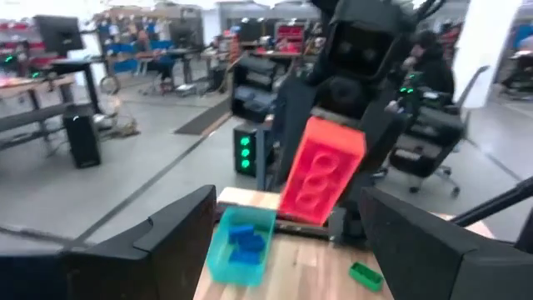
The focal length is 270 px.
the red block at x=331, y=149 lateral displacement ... right 0.9 in
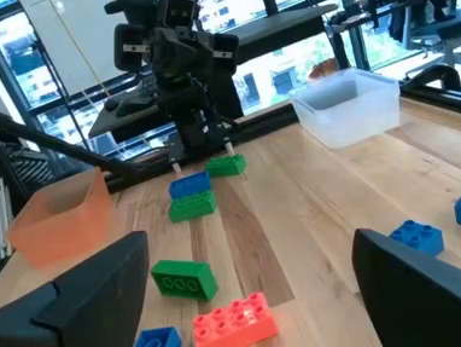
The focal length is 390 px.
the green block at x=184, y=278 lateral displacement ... left 1.7 in
